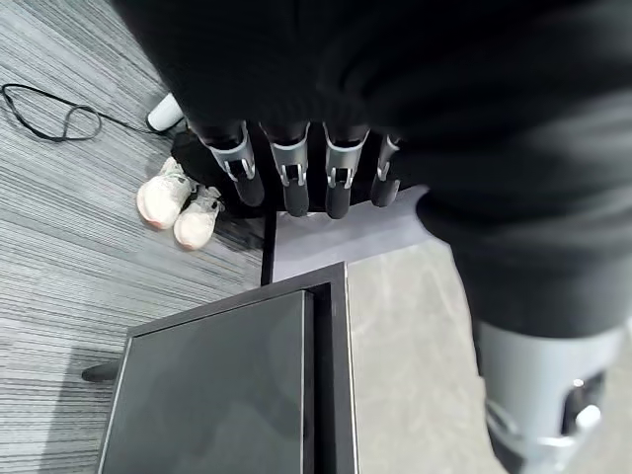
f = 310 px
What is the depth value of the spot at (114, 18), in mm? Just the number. 757
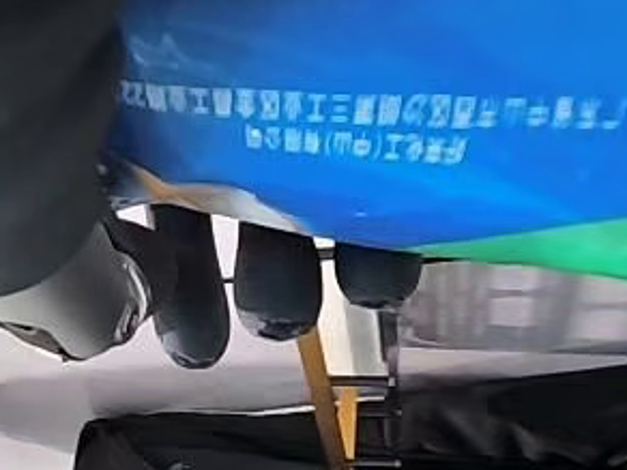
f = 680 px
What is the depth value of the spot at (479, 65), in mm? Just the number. 77
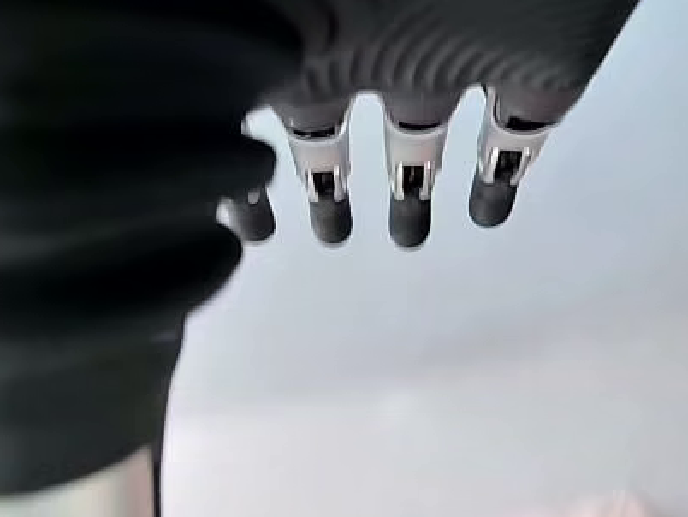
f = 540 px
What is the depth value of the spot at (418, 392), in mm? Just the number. 1025
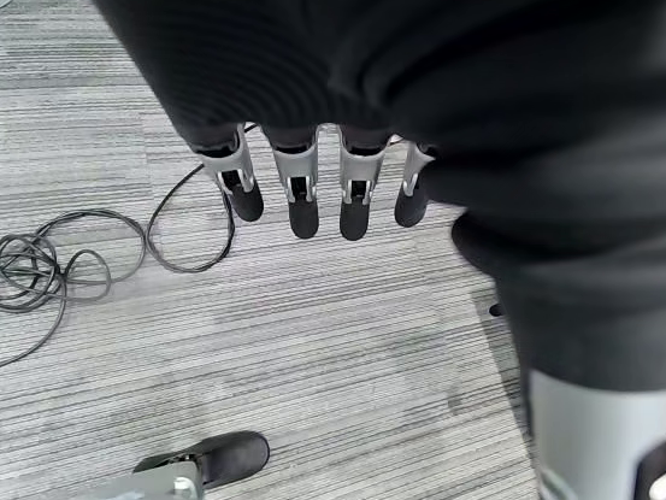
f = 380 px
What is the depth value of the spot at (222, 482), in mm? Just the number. 503
